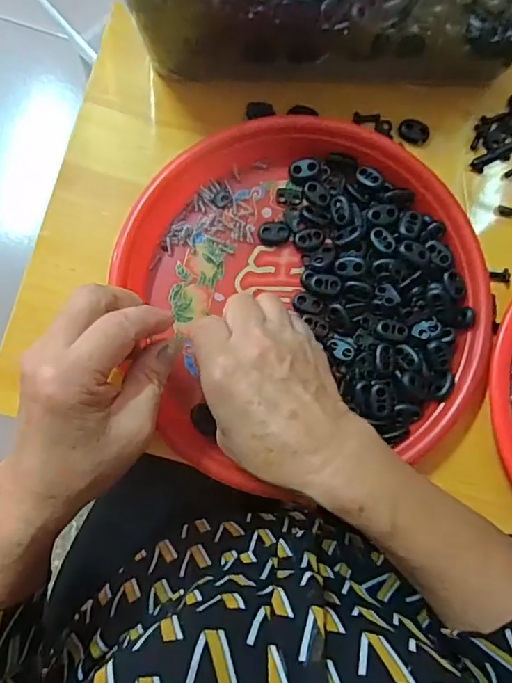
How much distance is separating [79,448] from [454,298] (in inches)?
9.64

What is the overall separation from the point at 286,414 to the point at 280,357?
3.2cm

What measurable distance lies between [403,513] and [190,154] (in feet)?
0.803

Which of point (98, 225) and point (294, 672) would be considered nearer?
point (294, 672)

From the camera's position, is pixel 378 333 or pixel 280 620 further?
pixel 378 333

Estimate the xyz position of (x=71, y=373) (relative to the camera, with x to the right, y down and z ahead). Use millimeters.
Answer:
(-81, 14, 226)

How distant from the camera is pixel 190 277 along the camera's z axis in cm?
34.5

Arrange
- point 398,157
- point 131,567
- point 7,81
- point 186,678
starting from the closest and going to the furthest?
point 186,678 → point 398,157 → point 131,567 → point 7,81

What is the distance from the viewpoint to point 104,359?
0.237 m

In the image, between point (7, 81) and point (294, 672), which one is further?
point (7, 81)

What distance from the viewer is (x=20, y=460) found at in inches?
9.60

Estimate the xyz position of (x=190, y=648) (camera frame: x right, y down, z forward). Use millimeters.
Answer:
(-27, 129, 215)

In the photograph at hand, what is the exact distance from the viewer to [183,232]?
1.126ft

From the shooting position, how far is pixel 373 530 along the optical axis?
25.9cm

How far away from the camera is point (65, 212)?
34.5 cm

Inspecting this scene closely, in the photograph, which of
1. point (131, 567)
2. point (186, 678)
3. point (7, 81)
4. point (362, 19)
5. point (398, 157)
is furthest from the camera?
point (7, 81)

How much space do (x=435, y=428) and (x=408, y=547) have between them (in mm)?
88

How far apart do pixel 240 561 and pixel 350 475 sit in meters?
0.122

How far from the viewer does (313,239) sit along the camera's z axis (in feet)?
1.133

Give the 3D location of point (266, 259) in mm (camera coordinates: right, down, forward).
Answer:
(7, -56, 349)

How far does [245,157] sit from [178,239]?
71 mm

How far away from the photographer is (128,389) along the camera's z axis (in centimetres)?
26.0

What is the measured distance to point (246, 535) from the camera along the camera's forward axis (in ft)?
1.228
